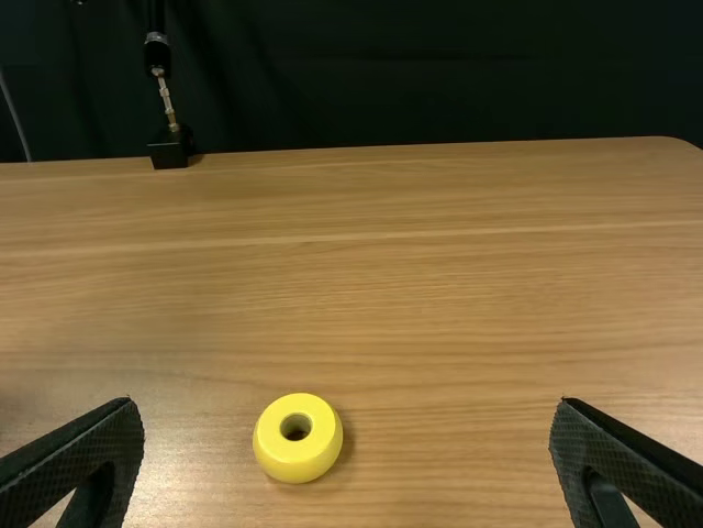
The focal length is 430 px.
The range from the camera to point (489, 446) is 24 cm.
From the viewpoint of this photo, point (376, 219) is 44 cm away.
The distance between the lens and point (618, 326) is 31 cm.
In camera coordinates, point (210, 28) has a depth of 63 cm.
From the lens, point (170, 232) is about 44 cm away.
The depth at point (480, 408) is 26 cm.
